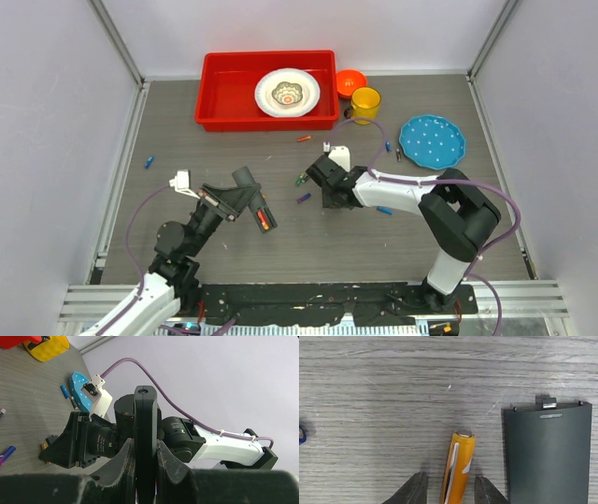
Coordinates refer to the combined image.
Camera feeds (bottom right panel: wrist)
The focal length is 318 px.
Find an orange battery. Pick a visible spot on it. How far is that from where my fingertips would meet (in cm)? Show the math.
Where the fingertips would meet: pixel (449, 483), depth ≈ 14.9 cm
Orange battery: pixel (457, 469), depth ≈ 14.2 cm
Ahead = object depth - fingertip depth = 14.2 - 14.9 = -0.7 cm
Right of the fingertips ≈ 0.3 cm
Down from the fingertips ≈ -0.7 cm
Total distance = sqrt(ahead^2 + right^2 + down^2) = sqrt((-0.7)^2 + 0.3^2 + (-0.7)^2) = 1.0 cm
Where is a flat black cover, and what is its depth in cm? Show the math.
Position in the image: (548, 461)
Edges: (503, 459), (589, 459)
Apparent size = 589 - 503 = 86 px
Real size ≈ 3.9 cm
Depth = focal length * real size / apparent size = 318 * 3.9 / 86 = 14.4 cm
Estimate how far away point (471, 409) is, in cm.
14.1
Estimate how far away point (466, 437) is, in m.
0.139
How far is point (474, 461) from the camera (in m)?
0.148
